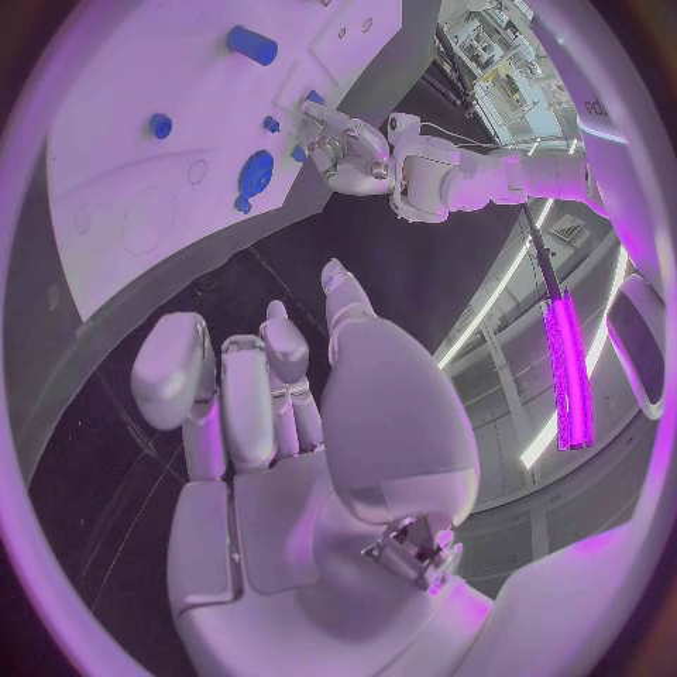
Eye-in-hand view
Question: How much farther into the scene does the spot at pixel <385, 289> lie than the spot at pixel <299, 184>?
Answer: 0.672 m.

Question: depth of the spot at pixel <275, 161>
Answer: 0.254 m.

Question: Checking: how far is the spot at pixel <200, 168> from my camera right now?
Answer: 0.140 m.

